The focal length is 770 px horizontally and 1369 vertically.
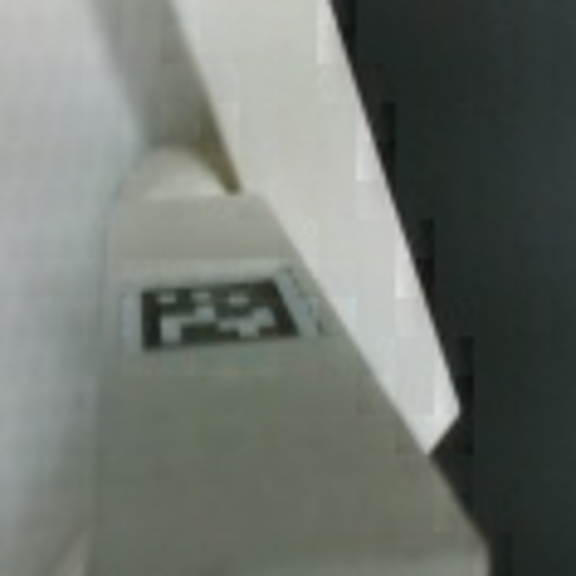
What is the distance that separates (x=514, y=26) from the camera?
20.8 cm

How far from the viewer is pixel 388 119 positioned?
20.3 cm

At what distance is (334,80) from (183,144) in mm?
41

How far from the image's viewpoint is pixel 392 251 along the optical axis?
0.179 metres

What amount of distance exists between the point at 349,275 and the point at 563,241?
0.074 metres

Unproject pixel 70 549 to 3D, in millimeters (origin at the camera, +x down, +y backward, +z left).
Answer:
(38, -196, 57)

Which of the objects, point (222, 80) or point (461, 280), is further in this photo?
point (461, 280)

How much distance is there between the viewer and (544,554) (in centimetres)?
23.4

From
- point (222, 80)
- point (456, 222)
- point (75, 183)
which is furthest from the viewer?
point (456, 222)

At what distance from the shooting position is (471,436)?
22.2 cm

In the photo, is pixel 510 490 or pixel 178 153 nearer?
pixel 178 153

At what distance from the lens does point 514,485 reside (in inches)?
8.96

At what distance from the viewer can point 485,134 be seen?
210mm

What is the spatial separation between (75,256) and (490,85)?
0.109m

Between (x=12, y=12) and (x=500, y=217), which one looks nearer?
(x=12, y=12)

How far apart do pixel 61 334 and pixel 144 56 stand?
0.044m

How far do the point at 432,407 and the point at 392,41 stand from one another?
0.053 metres

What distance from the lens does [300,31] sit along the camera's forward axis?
0.166 m

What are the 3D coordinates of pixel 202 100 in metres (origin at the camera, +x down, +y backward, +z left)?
(-0.026, -0.189, 0.021)

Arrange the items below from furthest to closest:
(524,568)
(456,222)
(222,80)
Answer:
(524,568) > (456,222) > (222,80)

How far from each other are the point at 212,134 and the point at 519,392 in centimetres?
9.7

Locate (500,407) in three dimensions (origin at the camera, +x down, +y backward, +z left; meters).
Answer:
(0.019, -0.223, -0.059)

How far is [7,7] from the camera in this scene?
17.5 centimetres
